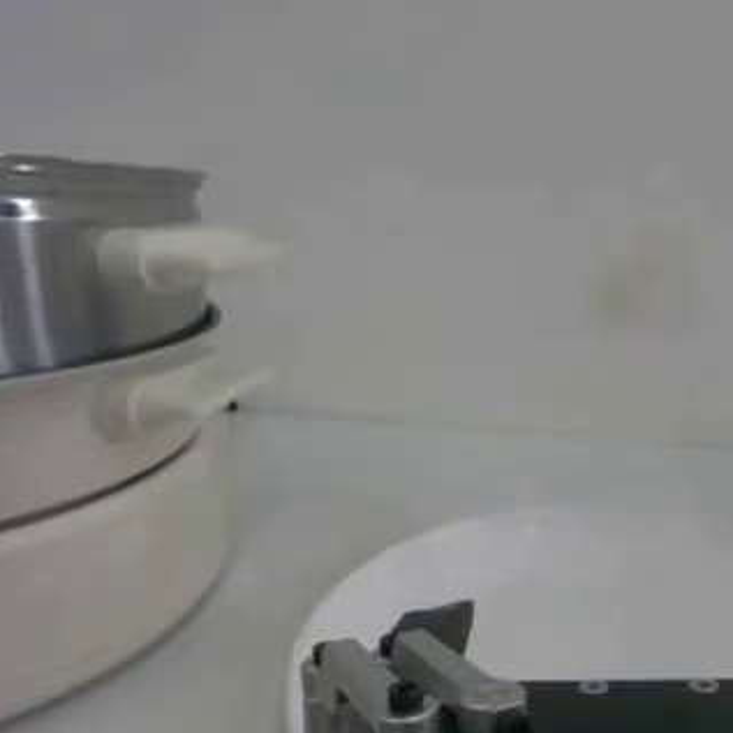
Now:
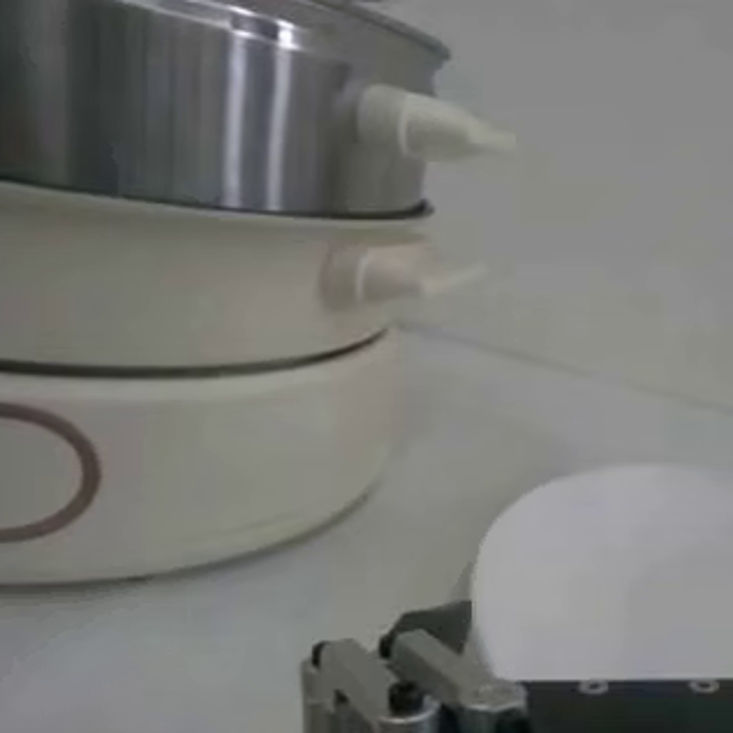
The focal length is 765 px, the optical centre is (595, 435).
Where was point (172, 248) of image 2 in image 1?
out of view
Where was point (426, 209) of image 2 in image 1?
[213, 316]
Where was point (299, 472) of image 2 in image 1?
[115, 600]
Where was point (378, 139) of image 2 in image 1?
[125, 282]
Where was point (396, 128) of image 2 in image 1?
[137, 270]
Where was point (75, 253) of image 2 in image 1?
out of view
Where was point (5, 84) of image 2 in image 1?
out of view
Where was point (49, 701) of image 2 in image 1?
out of view
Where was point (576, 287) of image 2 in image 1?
[415, 345]
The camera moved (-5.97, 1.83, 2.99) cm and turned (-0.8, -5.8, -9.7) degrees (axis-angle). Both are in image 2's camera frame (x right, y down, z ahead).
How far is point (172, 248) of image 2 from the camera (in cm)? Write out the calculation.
Same point in image 1: out of view, so can't triangulate
Estimated depth ≈ 25.0 cm
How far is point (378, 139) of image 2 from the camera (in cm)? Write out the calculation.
Same point in image 1: (125, 282)
Lens distortion: small
Without the rotation = (125, 282) rotated by (0.8, 5.8, 9.7) degrees = (255, 212)
Disparity in x = 255 - 378 = -123 px
Pixels from centre = 255 - 595 = -340 px
Depth = (focal length · move right - pixels from centre · move ahead) / disparity = (765 · (-5.97) - (-340) · 2.99) / (-123) = (-4567.05 - (-1016.6)) / (-123) = -3550.45 / (-123) = 28.9 cm
